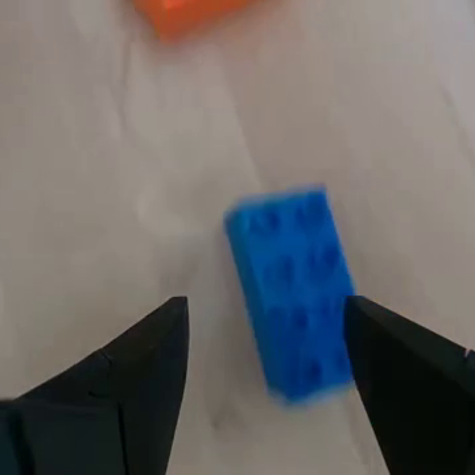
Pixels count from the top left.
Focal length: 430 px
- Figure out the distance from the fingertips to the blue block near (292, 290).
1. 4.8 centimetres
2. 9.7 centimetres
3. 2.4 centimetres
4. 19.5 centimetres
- 3
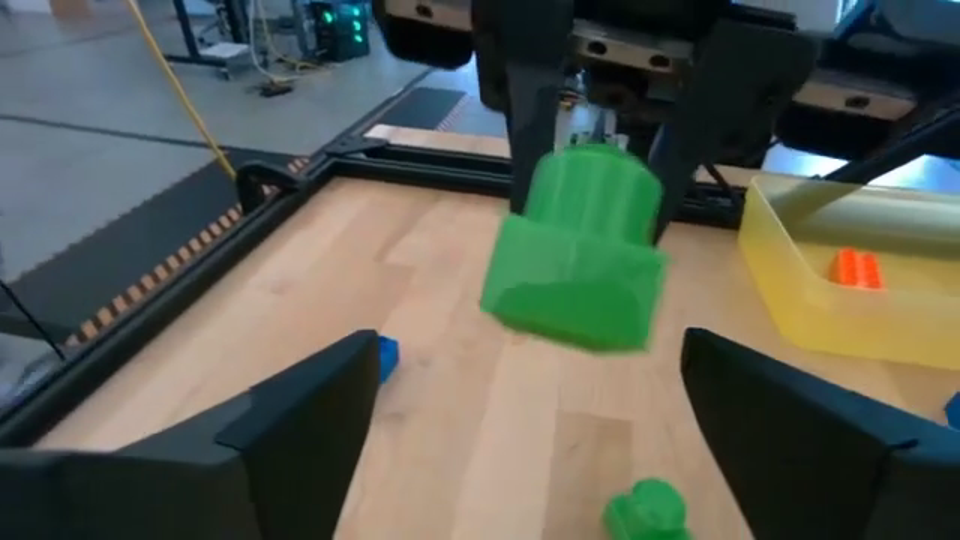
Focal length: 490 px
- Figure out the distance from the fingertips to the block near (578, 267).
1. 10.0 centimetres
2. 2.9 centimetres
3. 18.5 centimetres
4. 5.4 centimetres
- 2
